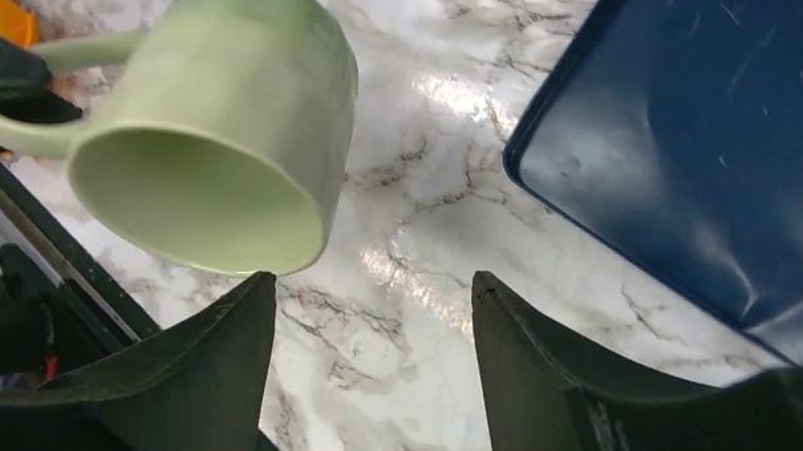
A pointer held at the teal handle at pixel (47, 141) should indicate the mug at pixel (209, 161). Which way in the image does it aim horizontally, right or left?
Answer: Right
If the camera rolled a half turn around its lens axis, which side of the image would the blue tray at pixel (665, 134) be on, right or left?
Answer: Left
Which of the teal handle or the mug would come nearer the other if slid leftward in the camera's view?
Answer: The mug
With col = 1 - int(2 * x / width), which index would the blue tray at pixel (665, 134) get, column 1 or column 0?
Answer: Column 0
